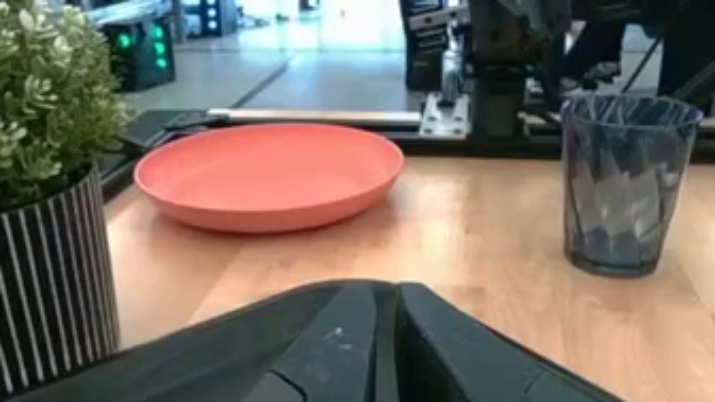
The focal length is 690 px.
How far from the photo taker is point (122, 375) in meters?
0.374

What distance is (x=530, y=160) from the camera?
0.723 meters

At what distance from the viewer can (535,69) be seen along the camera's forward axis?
2.355ft

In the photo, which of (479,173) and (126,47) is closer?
(479,173)

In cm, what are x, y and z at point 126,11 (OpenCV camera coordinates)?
(-146.1, -119.5, 428.0)

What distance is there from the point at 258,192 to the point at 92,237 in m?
0.280

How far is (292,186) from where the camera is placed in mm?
661

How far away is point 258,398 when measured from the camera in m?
0.068

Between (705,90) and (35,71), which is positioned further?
(705,90)

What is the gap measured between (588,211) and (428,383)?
42.4 cm

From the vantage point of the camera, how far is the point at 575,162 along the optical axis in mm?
478

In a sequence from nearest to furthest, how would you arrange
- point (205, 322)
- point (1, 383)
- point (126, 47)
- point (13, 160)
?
point (13, 160)
point (1, 383)
point (205, 322)
point (126, 47)

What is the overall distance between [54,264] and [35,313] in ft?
0.090

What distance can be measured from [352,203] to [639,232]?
216mm

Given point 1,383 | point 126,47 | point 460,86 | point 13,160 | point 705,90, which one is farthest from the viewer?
point 126,47

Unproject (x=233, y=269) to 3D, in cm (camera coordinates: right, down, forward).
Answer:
(-9.4, 5.1, 51.1)

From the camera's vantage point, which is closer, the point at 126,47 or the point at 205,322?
the point at 205,322

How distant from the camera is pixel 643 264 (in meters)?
0.487

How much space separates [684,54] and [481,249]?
0.583 meters

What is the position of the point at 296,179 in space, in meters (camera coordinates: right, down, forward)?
(-0.060, -0.021, 0.672)

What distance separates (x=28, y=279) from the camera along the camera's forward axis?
339mm

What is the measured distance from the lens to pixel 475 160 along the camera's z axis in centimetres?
72.6

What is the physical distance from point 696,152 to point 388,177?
0.335 m
